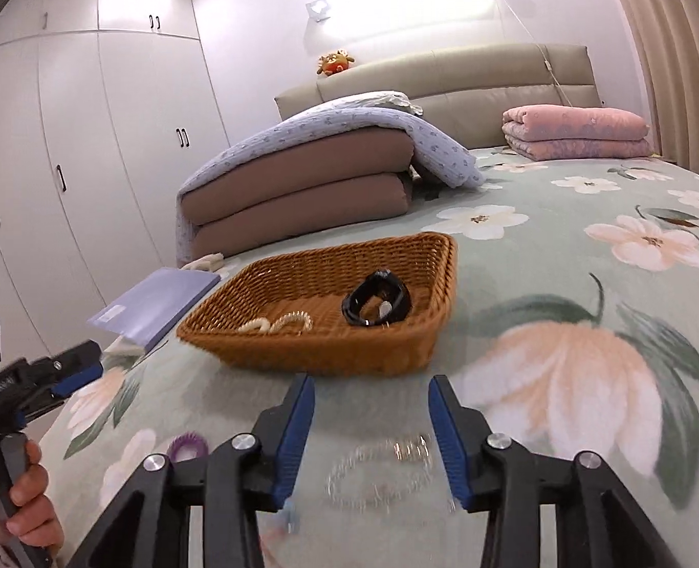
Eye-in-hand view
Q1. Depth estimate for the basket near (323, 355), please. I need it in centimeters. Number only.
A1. 24.7

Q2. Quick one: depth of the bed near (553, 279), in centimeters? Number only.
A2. 30.0

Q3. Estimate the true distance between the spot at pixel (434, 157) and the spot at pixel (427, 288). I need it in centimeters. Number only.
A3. 45.2

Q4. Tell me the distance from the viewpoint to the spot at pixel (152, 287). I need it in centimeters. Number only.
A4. 58.4

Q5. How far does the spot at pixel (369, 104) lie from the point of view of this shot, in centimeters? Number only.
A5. 111.8

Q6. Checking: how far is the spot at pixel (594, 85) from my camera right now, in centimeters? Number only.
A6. 111.5

